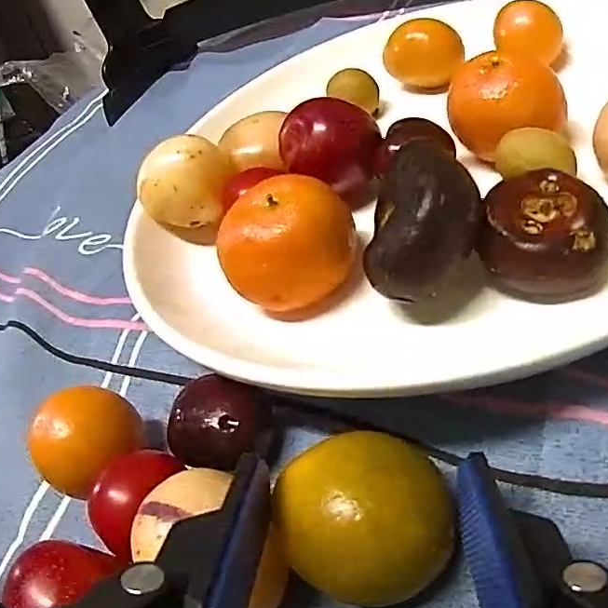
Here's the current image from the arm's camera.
I need the yellow-tan round fruit at pixel (195, 492) at the mandarin at pixel (289, 239). Do I move it left or right in the picture?
a) right b) left
=> a)
Vertically in the image, from the plate at pixel (371, 344) to the yellow-tan round fruit at pixel (195, 492): up or down?
a) up b) down
=> b)
Which direction, right or left, gets the yellow-tan round fruit at pixel (195, 492) over to the plate at pixel (371, 344)?
a) right b) left
=> a)
With the mandarin at pixel (289, 239) as the destination, does the yellow fruit at pixel (366, 517) travel closer to the camera or farther from the camera?
a) farther b) closer
=> a)
The plate at pixel (371, 344) is staying where it is; to get the yellow fruit at pixel (366, 517) there, must it go farther from the camera or closer to it?
a) farther b) closer
=> a)
To head to the plate at pixel (371, 344), should the yellow fruit at pixel (366, 517) move down or up in the image?
a) up b) down
=> a)
